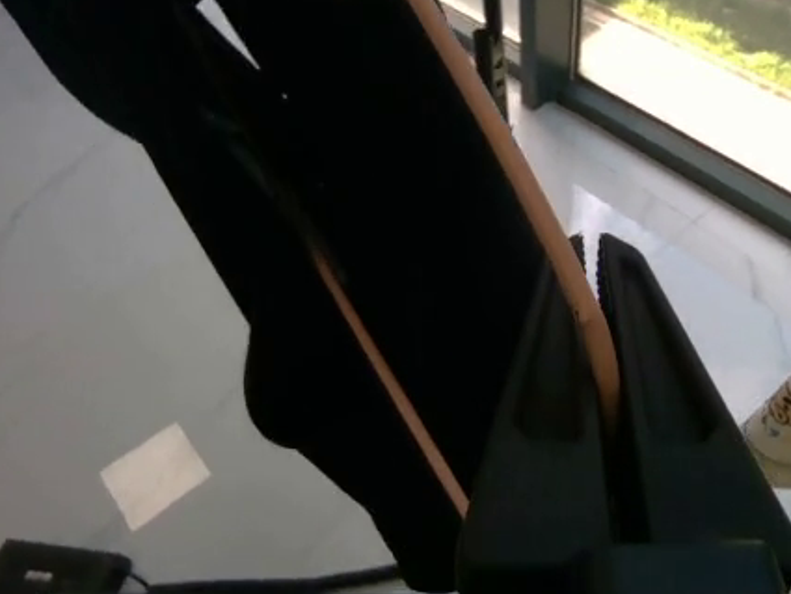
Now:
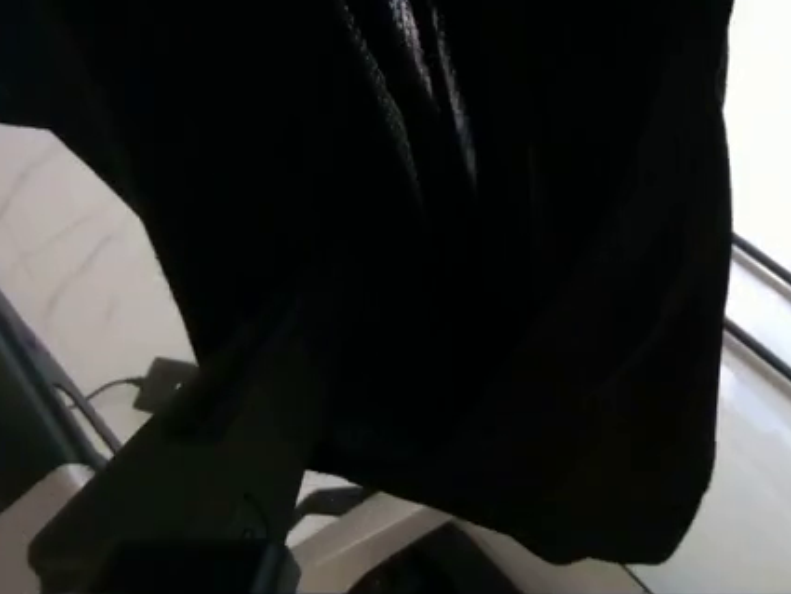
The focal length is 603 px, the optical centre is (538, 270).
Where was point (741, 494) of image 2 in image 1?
out of view
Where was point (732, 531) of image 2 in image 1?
out of view
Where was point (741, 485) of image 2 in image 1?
out of view
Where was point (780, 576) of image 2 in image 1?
out of view
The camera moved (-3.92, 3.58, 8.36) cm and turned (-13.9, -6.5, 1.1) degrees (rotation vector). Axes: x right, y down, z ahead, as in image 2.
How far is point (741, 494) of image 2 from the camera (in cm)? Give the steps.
In image 1: out of view, so can't triangulate
Depth by eye ≈ 88.8 cm
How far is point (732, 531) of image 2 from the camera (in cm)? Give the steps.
In image 1: out of view, so can't triangulate
Depth by eye ≈ 86.8 cm
